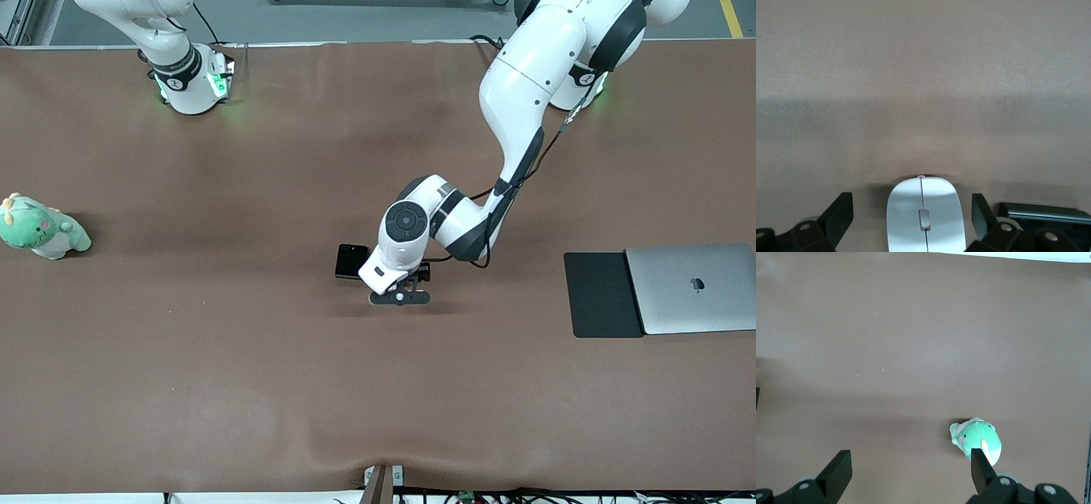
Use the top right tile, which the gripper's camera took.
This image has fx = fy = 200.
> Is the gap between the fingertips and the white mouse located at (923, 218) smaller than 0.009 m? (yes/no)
no
